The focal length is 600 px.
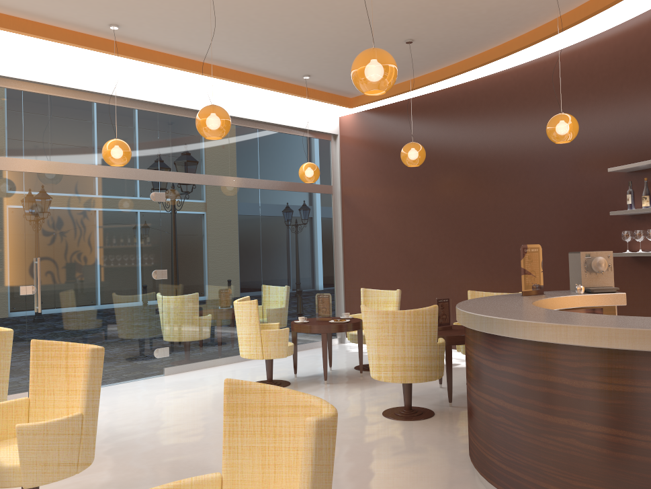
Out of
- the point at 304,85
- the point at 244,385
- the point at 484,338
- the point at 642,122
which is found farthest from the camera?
the point at 304,85

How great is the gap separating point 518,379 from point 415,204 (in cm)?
578

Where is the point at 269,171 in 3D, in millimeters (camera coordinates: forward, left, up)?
(9018, 854, 1098)

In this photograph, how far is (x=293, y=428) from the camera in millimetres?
2134

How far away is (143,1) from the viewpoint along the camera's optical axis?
5.78 meters

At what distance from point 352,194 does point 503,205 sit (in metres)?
2.84

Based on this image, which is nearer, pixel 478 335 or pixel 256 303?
pixel 478 335

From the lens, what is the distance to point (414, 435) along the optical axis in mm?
4833

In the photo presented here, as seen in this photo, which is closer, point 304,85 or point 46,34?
point 46,34

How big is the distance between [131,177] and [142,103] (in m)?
0.98

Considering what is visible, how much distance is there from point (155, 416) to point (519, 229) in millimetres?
4813

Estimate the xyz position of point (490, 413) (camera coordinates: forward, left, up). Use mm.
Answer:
(3533, -976, -1000)

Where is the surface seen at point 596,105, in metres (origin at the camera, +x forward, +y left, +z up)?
(6.49, -2.98, 1.52)

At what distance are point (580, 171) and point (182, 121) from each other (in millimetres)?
5039

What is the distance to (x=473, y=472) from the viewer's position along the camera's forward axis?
157 inches

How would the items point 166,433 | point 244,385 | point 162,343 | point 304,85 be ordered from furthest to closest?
point 304,85 > point 162,343 > point 166,433 > point 244,385

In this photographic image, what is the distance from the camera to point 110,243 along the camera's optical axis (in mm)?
7238

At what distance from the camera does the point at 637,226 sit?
6047 mm

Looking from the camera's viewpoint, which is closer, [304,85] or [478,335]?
[478,335]

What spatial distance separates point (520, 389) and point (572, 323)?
526mm

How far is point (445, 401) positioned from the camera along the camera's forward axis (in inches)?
231

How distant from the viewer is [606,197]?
641cm

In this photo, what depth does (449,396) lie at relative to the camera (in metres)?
5.68
